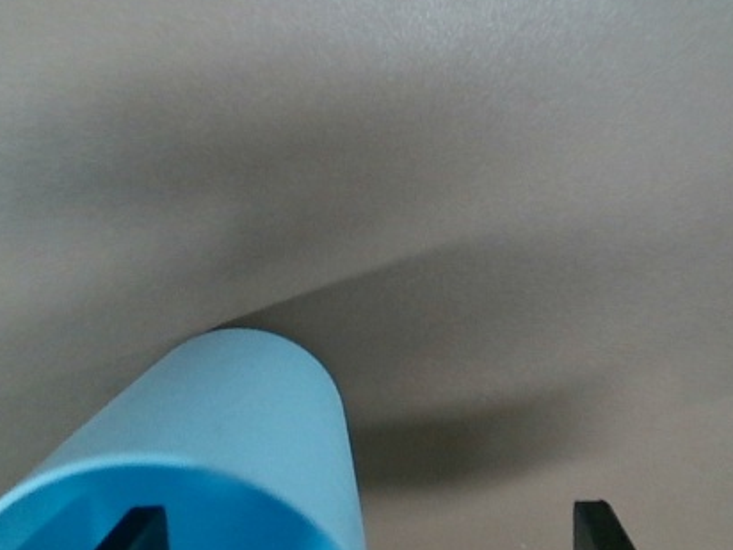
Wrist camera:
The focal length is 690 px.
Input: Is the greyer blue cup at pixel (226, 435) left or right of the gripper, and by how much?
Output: For the greyer blue cup at pixel (226, 435): 0.025 meters to the left.
